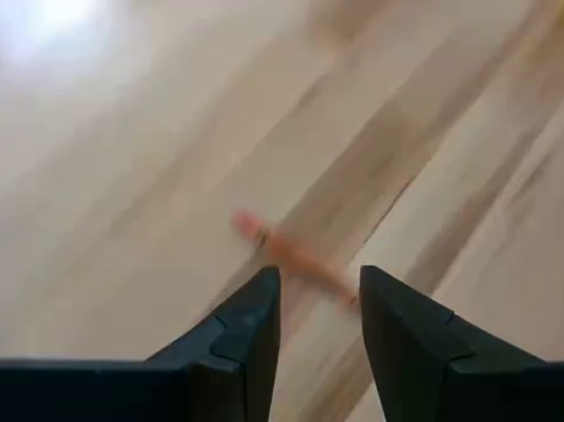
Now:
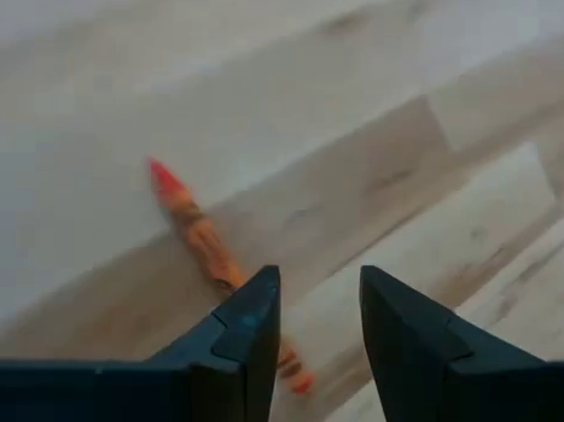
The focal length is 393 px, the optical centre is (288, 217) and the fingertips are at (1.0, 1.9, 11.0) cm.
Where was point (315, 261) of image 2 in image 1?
[351, 235]
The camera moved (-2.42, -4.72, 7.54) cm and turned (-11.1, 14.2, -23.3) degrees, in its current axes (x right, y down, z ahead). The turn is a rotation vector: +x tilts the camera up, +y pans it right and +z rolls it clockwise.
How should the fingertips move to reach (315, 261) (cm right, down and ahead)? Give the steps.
Same point in image 1: (351, 235)
Lens distortion: small
With the camera's turn undone = (351, 235) rotated by (11.1, -14.2, 23.3) degrees = (259, 164)
Disparity in y = 164 - 261 = -97 px
Pixels from centre = 164 - 217 = -53 px
Depth = (focal length × move down - pixels from centre × move ahead) / disparity = (393 × (-4.72) - (-53) × 7.54) / (-97) = (-1854.96 - (-399.62)) / (-97) = -1455.34 / (-97) = 15.0 cm
Right of the camera = (x - centre x) × depth / focal length = (315 - 288) × 15.0 / 393 = 1.0 cm
Down from the camera = (y - centre y) × depth / focal length = (261 - 217) × 15.0 / 393 = 1.7 cm
From the fingertips = (right, down, depth) - fingertips = (1.0, 1.7, 15.0) - (1.0, 1.9, 11.0) = (0.0, -0.2, 4.0) cm
Between the fingers? no
